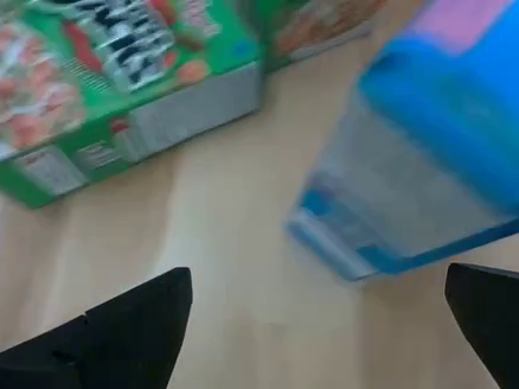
Query: Should the hand be moved left or right to match up with the green box located at (90,96)?
Result: left
Query: Along the approach vector, what's the offset from the TCP to the green box located at (90,96)? I need it in metres. Digits only.
Result: 0.059
